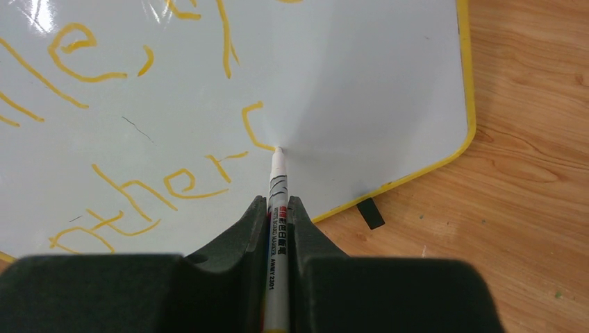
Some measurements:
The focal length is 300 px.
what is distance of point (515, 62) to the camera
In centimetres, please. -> It's 24.5 centimetres away.
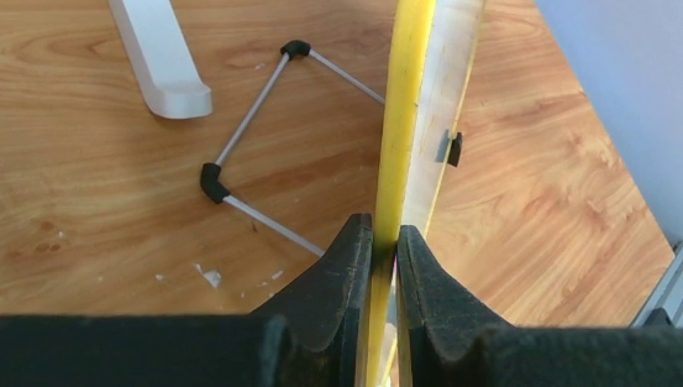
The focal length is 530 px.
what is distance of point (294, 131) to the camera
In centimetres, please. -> It's 38.0 centimetres away.
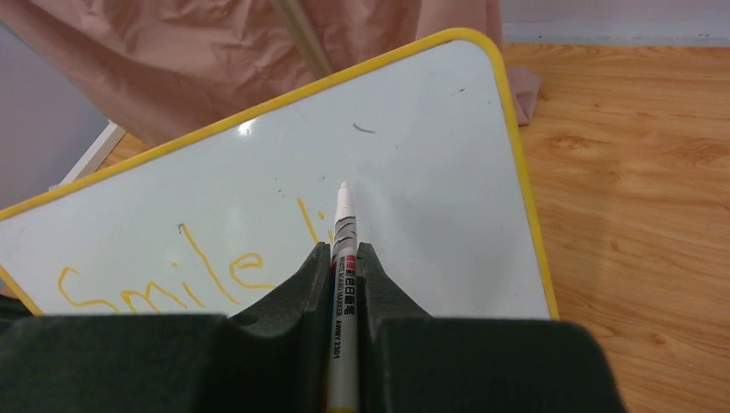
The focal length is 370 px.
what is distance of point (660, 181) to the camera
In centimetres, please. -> It's 35.4 centimetres away.
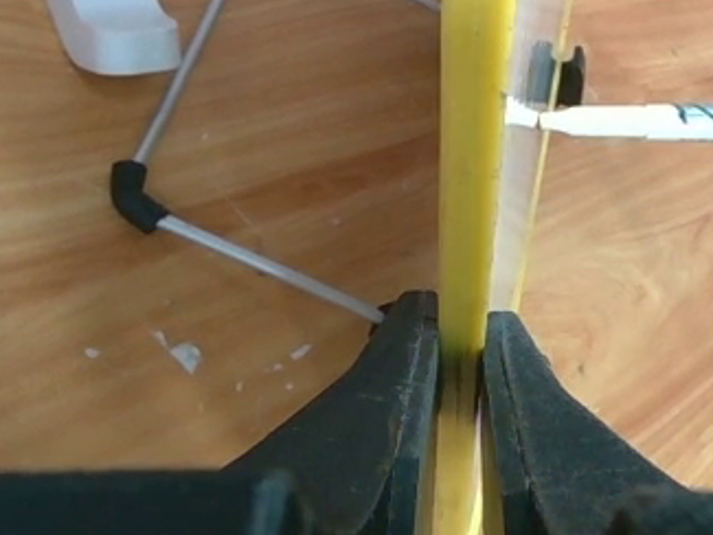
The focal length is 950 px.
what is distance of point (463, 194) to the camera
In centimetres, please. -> It's 10.2 centimetres away.
